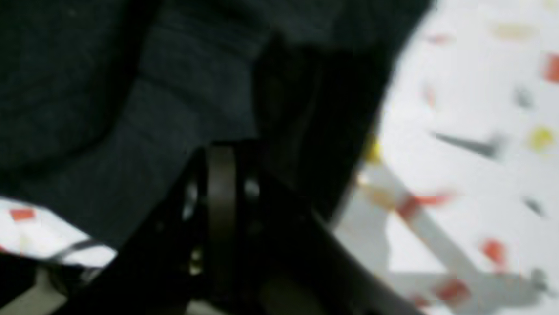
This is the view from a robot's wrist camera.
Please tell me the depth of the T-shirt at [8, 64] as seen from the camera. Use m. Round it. 0.11 m
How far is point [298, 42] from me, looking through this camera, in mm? 129 mm
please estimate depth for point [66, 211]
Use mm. 118 mm
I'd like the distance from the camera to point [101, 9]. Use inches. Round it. 5 in
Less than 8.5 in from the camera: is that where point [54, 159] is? yes
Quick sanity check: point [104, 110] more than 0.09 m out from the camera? yes
